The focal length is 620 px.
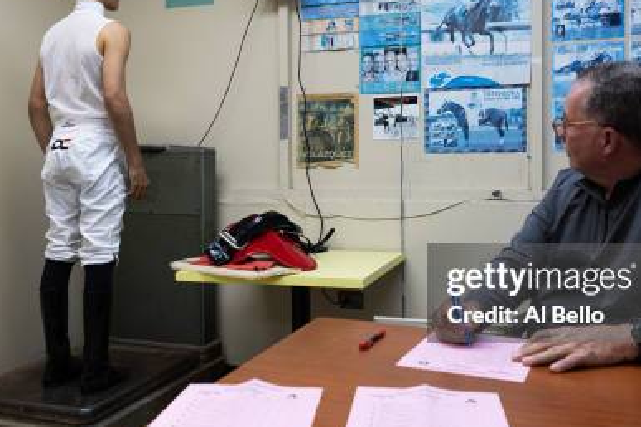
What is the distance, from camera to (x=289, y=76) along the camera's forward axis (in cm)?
285

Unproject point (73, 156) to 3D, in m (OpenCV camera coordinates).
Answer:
(-0.84, -0.20, 2.13)

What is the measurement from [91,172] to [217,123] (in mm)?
952

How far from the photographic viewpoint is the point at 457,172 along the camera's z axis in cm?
264

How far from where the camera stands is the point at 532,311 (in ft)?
4.92

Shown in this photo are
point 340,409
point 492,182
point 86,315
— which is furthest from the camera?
point 492,182

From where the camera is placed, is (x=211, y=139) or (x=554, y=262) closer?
(x=554, y=262)

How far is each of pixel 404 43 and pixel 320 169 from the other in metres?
0.68

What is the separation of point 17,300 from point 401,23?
2.11 meters

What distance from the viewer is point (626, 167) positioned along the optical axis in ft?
4.55

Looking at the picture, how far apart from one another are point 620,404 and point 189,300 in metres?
2.24

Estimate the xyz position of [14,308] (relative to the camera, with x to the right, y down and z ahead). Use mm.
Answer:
(-1368, 422, 2846)

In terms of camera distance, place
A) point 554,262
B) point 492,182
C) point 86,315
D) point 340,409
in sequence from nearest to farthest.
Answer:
point 340,409, point 554,262, point 86,315, point 492,182

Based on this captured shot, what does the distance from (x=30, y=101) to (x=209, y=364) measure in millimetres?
1365

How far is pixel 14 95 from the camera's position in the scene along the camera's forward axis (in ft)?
9.18

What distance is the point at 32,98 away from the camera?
2419mm

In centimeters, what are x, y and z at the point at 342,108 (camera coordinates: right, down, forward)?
(10, -48, 279)

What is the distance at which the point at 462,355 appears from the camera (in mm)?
1165

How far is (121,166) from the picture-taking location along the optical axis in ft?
7.43

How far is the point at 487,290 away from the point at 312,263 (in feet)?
3.06

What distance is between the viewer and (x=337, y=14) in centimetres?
275

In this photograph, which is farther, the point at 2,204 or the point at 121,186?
the point at 2,204

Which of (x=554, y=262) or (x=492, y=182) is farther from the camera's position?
(x=492, y=182)
